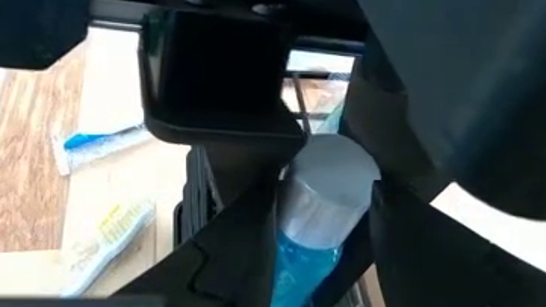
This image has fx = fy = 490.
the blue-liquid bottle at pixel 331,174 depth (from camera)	118mm
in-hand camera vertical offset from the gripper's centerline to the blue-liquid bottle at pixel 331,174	up 1mm
